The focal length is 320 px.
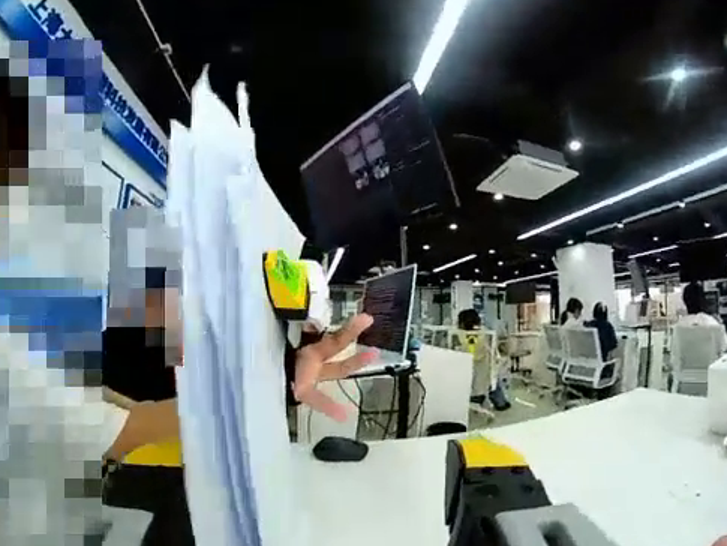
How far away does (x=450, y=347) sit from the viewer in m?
2.601

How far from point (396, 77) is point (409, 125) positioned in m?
1.906

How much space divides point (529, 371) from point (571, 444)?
14.373 feet

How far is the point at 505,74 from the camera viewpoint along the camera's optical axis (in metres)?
2.019

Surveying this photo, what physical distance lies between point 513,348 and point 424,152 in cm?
434.1

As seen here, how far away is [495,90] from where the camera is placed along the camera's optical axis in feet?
7.363

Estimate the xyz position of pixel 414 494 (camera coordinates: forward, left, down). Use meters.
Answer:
(0.366, -0.083, 0.311)

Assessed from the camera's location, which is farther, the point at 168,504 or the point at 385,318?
the point at 385,318

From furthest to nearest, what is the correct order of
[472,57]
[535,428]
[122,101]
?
[472,57], [122,101], [535,428]

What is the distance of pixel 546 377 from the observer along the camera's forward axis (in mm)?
3561

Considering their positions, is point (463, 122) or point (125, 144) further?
point (463, 122)

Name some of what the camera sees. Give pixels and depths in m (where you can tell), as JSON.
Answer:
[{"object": "white table", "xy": [592, 461]}, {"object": "black mouse", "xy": [339, 449], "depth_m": 0.495}, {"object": "laptop", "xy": [388, 311], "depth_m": 0.875}]

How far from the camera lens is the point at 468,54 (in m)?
1.884

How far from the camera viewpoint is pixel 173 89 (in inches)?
74.67

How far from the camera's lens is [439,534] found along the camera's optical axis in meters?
0.262

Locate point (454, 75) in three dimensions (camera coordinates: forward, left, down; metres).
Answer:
(2.132, -0.786, -1.605)

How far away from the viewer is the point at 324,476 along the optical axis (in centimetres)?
41.9

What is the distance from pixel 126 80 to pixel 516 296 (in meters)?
5.777
